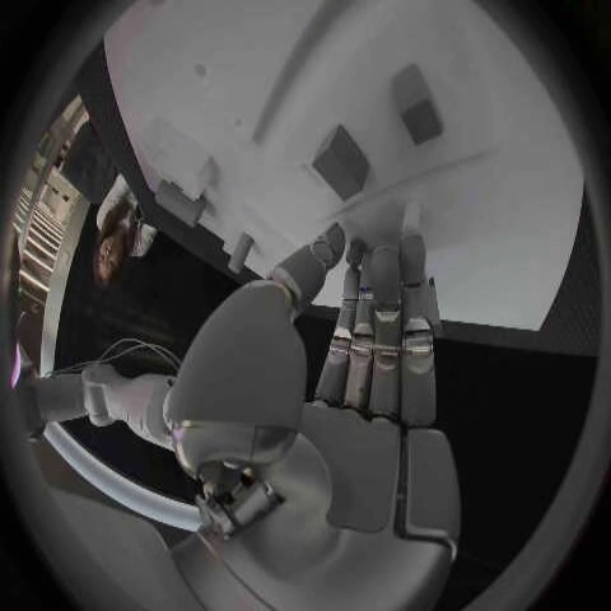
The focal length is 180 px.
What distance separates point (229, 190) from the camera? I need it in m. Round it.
~0.14 m

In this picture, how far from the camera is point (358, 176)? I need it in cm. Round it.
~6 cm

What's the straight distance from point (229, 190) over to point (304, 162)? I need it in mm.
~99 mm

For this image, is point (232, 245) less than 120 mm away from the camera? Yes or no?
no

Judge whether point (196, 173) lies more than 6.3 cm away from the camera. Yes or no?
yes

